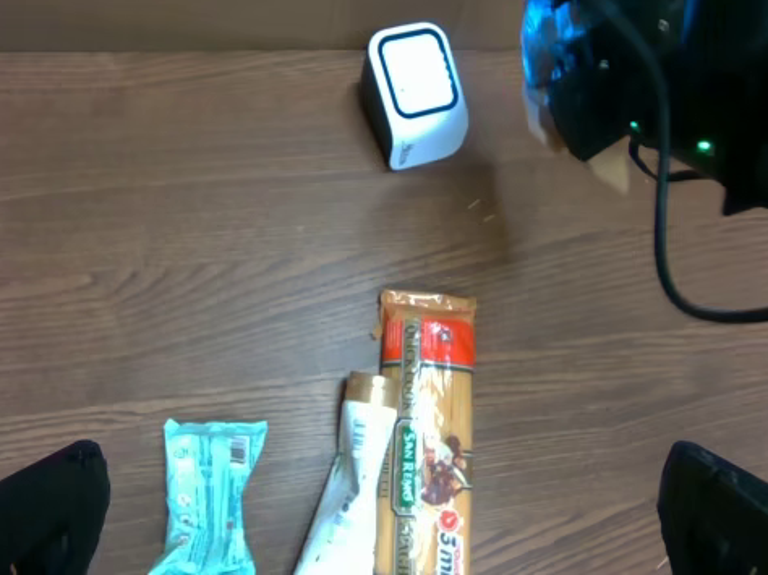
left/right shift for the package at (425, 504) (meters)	right 0.043
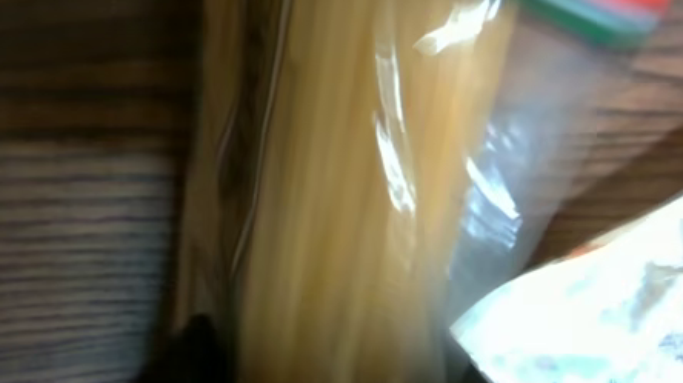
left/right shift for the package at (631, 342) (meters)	right 0.109
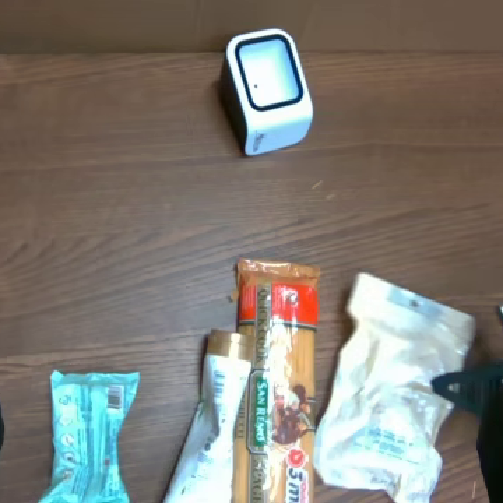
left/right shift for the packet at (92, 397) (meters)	left 0.133
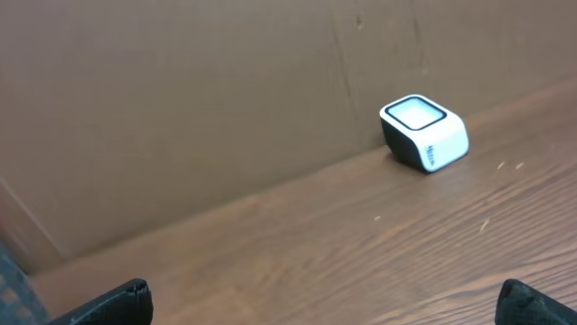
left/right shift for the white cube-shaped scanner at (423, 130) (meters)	right 0.157
